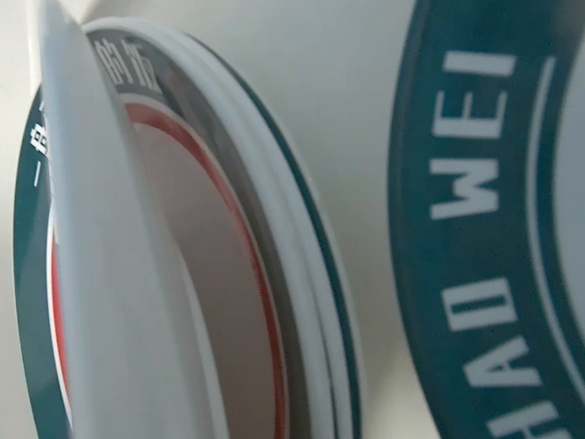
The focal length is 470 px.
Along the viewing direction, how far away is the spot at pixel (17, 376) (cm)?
The spot at pixel (17, 376) sits about 23.0 cm away.

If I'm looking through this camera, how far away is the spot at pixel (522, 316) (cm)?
I'd estimate 8.7 cm.

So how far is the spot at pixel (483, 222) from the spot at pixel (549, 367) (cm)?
Straight line: 2.5 cm.

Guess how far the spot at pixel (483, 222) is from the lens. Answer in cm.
8.9 cm.

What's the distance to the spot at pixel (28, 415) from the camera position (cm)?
Roughly 22.6 cm from the viewpoint.

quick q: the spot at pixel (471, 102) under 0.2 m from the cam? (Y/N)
Y.

